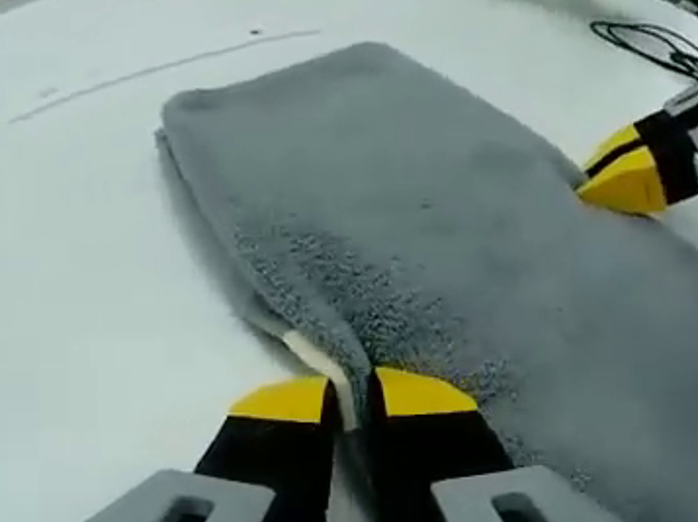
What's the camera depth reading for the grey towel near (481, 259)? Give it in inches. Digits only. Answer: 6.0
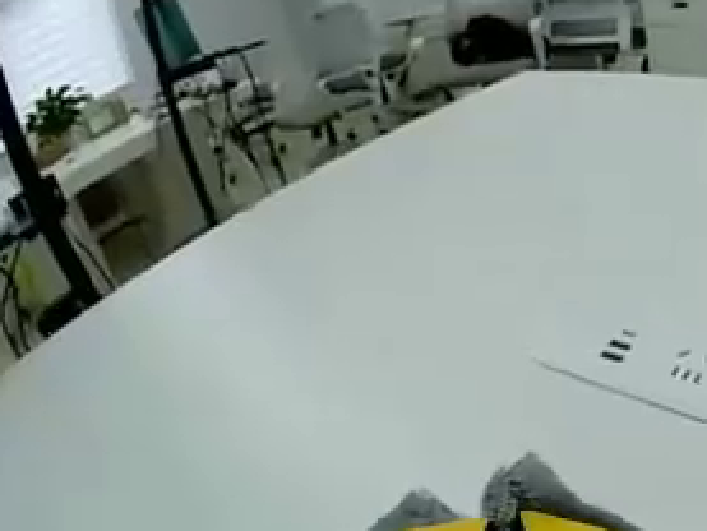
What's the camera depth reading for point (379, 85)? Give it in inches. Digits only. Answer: 119.3
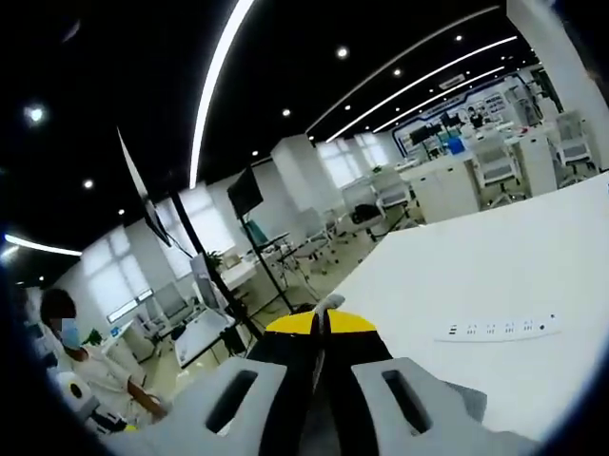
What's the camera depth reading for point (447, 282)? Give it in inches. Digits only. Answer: 17.3
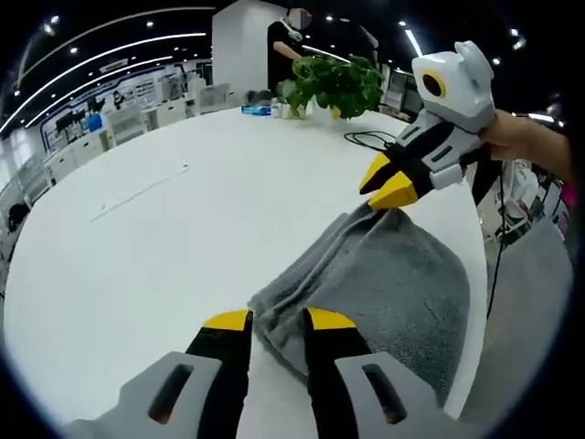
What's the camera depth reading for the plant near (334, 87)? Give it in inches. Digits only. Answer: 19.7
